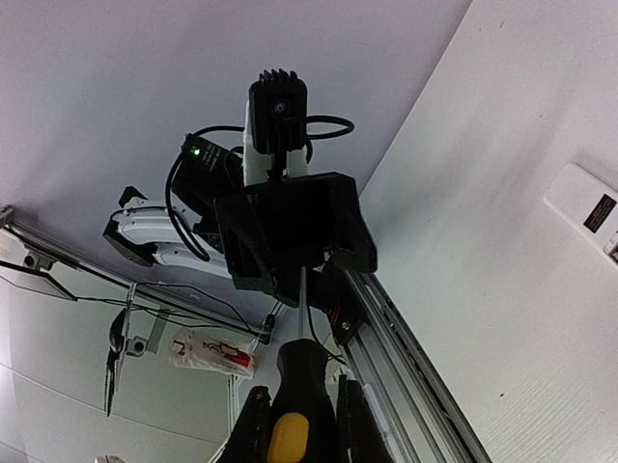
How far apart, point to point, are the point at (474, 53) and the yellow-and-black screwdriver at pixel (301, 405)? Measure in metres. My estimate is 0.654m.
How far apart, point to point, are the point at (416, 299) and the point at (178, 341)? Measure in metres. My estimate is 0.581m.
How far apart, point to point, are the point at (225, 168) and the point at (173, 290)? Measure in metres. My estimate is 0.542m.
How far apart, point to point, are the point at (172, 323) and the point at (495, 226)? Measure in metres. My estimate is 0.734m.
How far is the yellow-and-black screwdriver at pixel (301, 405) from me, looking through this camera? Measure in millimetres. 82mm or so.
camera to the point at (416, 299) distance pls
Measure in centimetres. The point at (416, 299) sits about 43.2cm away.
